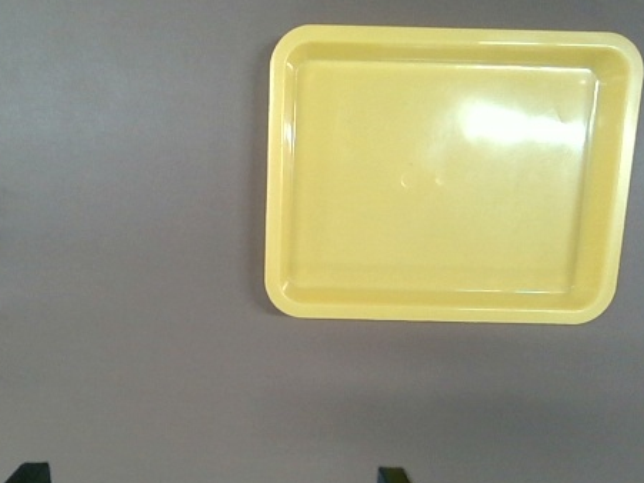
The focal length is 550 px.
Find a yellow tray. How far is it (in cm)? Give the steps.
Location: (447, 175)
Edge pixels: (268, 170), (630, 180)
Size in pixels = √((630 - 268)² + (180 - 170)²) = 362 px
True size ≈ 33.8 cm
Distance from the camera = focal length · true size / size in pixels = 550 · 33.8 / 362 = 51.4 cm
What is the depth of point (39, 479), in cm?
14.1
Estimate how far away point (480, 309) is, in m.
0.533
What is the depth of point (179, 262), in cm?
55.0
